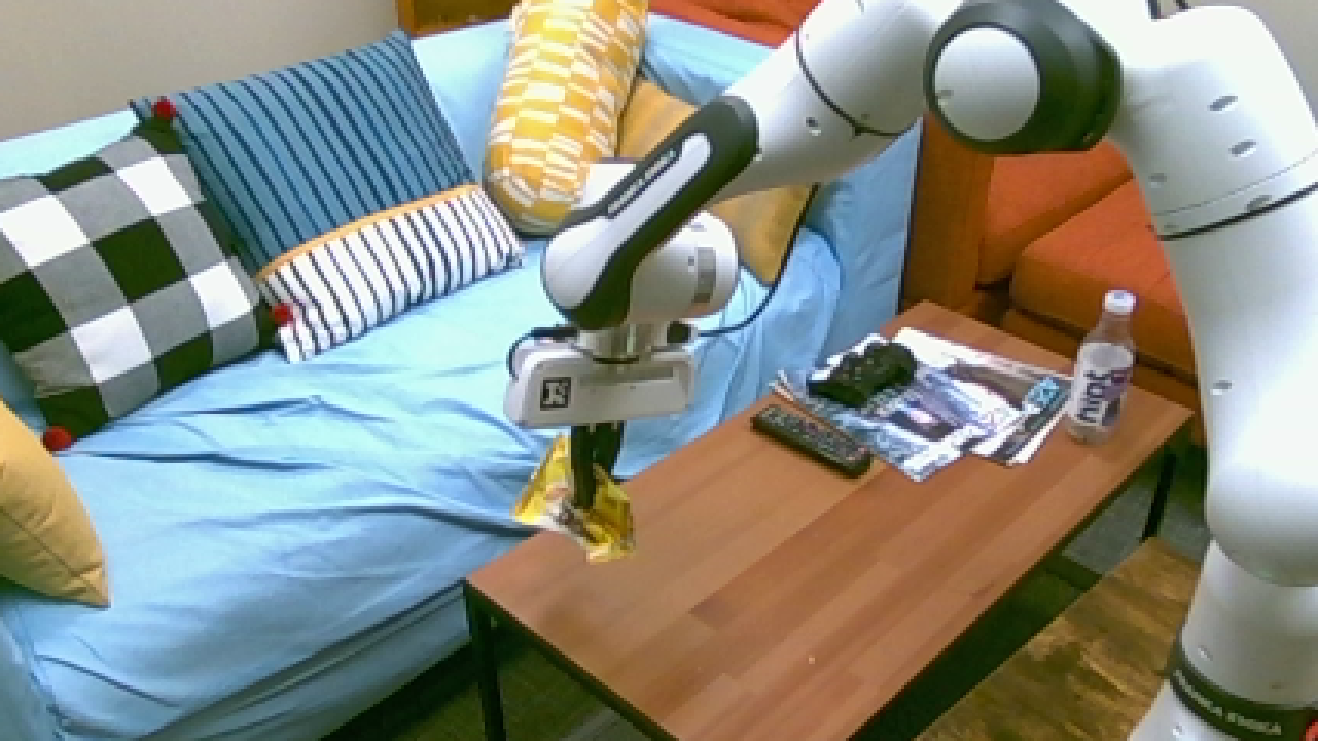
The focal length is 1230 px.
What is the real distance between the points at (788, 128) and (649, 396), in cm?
39.2
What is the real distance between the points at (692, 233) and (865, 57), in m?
0.254
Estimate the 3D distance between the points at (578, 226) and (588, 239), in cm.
1.6
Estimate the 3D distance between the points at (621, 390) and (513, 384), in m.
0.110
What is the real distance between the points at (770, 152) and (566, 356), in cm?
33.0
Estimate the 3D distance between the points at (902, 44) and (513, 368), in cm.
47.7
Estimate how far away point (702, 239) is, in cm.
105.8
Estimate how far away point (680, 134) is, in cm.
92.8
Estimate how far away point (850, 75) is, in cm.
86.1
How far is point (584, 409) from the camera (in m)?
1.181
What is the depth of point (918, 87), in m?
0.859
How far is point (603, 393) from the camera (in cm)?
118.7
